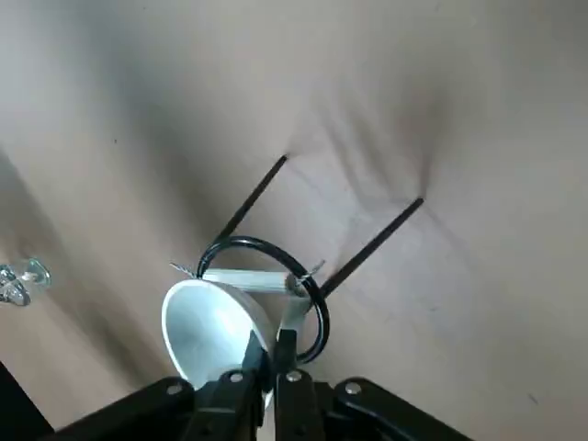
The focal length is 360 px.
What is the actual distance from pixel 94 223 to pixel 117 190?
0.280 feet

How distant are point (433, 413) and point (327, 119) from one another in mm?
289

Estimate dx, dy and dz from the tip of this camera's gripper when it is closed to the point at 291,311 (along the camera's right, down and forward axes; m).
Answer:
(0.007, -0.014, 0.003)

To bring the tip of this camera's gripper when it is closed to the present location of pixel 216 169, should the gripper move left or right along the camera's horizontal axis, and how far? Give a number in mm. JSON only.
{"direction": "left", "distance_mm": 64}

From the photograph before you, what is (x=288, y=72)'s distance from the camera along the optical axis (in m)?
0.257

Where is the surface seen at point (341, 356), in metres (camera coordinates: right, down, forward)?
(0.047, 0.136, 0.358)

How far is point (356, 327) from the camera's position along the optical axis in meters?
0.332

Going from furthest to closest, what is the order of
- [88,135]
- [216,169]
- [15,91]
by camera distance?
[15,91], [88,135], [216,169]

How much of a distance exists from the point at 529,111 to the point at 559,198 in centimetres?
5.7

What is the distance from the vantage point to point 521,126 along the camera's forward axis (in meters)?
0.207

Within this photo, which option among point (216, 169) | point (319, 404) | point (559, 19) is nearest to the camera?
point (319, 404)

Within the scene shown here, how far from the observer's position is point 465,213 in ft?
0.797

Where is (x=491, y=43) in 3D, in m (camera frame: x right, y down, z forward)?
(0.110, -0.100, 0.197)

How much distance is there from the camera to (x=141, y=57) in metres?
0.311

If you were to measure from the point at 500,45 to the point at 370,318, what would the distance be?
0.227 m

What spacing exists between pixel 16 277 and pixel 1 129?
0.847ft

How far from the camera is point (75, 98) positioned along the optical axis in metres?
0.372

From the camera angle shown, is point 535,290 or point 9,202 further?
point 9,202

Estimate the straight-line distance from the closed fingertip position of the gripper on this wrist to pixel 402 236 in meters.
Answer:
0.153

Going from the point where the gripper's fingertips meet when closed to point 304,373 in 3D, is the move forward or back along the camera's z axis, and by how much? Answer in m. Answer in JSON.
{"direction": "back", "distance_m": 0.047}

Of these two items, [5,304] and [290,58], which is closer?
[290,58]

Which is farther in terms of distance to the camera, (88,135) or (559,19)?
(88,135)

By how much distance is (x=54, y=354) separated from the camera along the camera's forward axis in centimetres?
74.2

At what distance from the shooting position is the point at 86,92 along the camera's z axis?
36.1 centimetres

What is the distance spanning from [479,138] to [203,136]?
0.220 metres

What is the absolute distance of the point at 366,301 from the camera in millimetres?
314

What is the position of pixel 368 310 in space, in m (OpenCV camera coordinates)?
(0.066, 0.079, 0.317)
